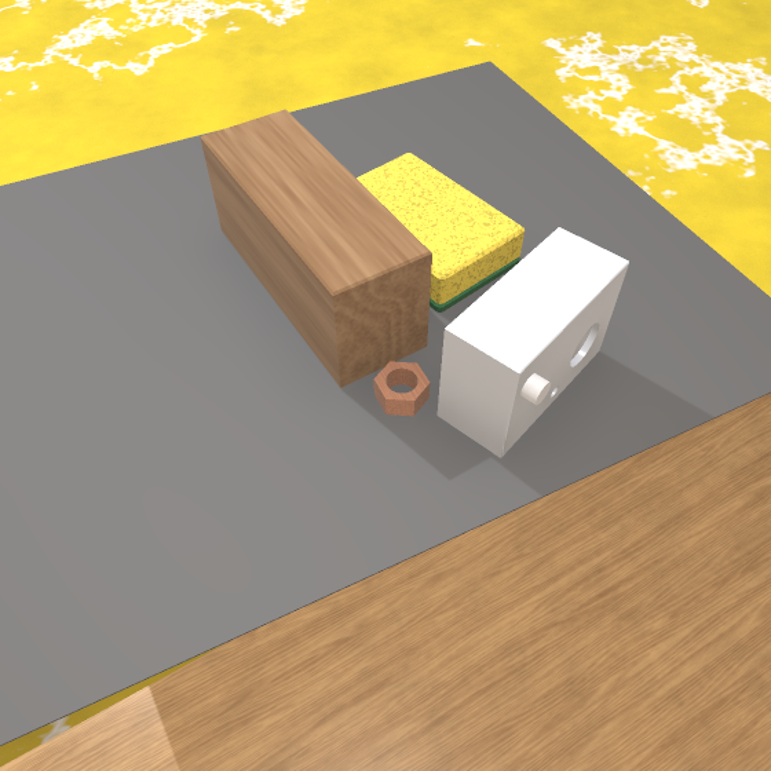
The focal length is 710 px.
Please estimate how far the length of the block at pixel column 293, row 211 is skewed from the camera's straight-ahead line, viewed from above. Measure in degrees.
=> 32
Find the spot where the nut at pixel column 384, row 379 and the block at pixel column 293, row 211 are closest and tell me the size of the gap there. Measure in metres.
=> 0.007
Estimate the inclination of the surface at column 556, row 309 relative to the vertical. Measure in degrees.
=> 90
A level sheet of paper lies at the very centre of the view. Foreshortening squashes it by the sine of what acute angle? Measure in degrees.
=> 51
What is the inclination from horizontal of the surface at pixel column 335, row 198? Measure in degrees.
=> 0
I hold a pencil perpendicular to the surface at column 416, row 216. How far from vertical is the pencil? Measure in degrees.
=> 0
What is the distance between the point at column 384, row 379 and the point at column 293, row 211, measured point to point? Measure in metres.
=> 0.100
